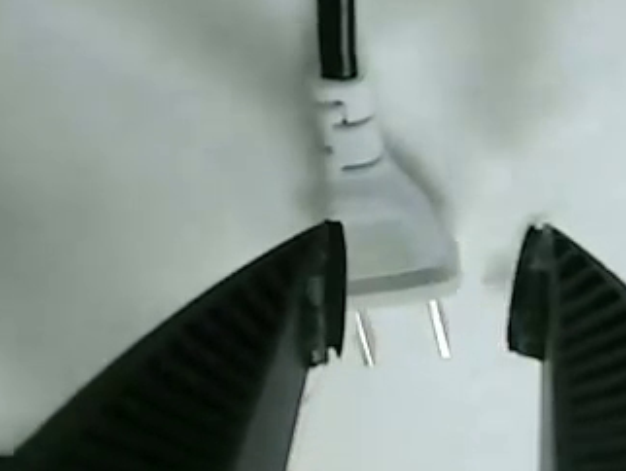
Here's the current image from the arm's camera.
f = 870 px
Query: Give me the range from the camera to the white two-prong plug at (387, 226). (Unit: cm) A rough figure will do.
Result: 13
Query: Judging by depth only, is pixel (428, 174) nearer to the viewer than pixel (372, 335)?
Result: yes
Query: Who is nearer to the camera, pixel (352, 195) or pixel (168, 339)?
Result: pixel (168, 339)
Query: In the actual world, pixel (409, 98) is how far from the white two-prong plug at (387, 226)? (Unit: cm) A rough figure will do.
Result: 2
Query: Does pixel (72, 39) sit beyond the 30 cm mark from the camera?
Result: no
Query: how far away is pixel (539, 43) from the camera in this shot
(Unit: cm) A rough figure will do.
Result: 11
